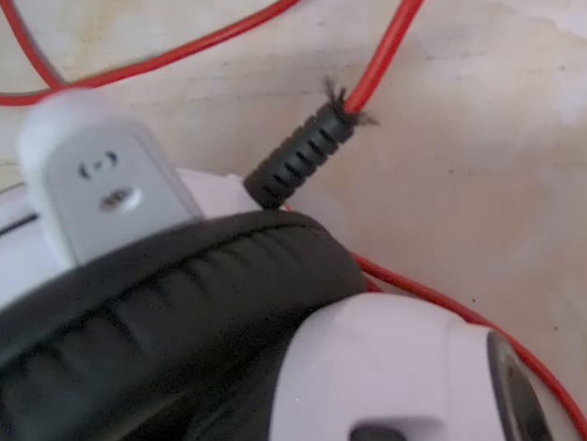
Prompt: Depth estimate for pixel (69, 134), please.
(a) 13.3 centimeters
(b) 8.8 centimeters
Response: b

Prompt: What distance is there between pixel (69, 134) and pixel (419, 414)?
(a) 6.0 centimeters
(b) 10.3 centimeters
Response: a

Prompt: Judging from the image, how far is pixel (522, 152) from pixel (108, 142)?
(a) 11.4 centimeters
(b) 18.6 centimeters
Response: a

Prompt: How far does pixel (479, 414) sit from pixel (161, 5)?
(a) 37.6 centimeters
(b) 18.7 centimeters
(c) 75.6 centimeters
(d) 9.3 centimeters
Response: b

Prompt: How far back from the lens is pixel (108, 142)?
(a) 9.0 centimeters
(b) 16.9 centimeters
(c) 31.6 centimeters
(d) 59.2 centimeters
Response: a

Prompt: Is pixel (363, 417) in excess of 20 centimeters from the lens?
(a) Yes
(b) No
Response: b

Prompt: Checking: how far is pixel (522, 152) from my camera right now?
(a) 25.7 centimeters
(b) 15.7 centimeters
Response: b

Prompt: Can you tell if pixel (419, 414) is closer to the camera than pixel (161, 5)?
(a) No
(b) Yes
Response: b

